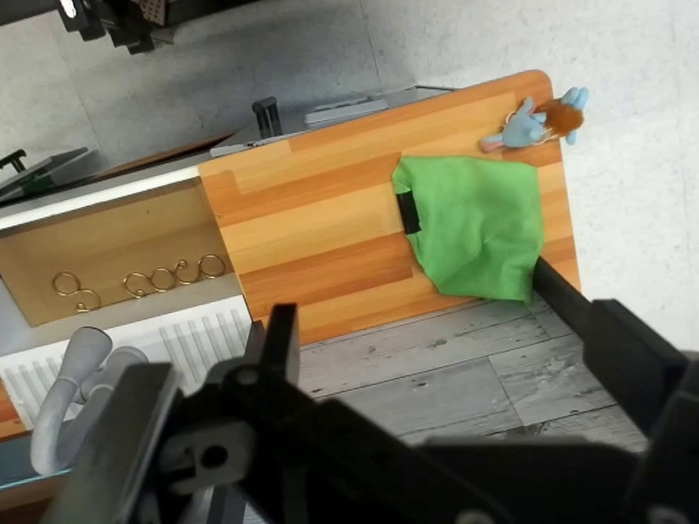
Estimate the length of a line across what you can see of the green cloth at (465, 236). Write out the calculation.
Real size ≈ 15.6 cm
Edges: (461, 294), (471, 157)
Size in the image = √((471 - 461)² + (294 - 157)²) = 137 px
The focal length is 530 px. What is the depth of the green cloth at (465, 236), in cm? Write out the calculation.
Distance = focal length × real size / size in the image = 530 × 15.6 / 137 = 60.4 cm
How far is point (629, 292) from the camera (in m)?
1.350
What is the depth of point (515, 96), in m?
0.563
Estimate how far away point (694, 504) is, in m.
0.071
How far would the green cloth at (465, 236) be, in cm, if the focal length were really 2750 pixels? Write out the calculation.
Distance = focal length × real size / size in the image = 2750 × 15.6 / 137 = 313.1 cm
